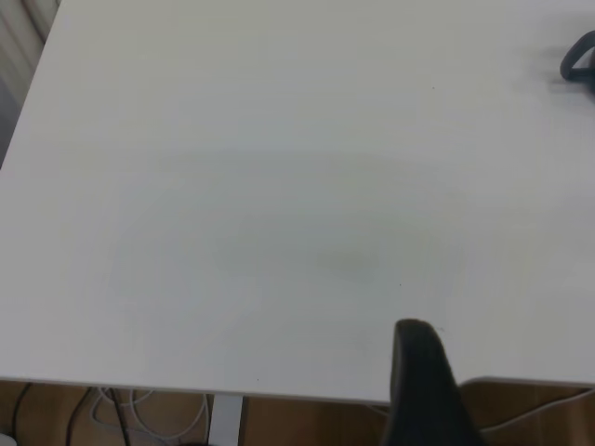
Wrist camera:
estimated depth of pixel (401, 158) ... 54.6 centimetres
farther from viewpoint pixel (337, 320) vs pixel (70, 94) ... pixel (70, 94)
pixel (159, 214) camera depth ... 52.8 centimetres
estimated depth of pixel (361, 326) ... 47.3 centimetres
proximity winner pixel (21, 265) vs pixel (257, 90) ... pixel (21, 265)
